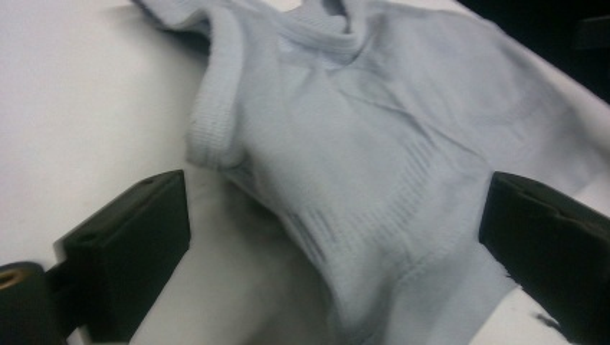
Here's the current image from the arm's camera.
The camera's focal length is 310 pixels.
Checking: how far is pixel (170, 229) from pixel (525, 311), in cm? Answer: About 19.0 centimeters.
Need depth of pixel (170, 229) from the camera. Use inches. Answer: About 3.2 inches.
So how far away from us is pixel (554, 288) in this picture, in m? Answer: About 0.067 meters.
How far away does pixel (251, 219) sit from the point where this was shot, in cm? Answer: About 15.8 centimeters.
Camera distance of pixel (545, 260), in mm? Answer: About 70 millimeters.
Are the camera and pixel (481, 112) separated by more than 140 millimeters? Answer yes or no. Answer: Yes.
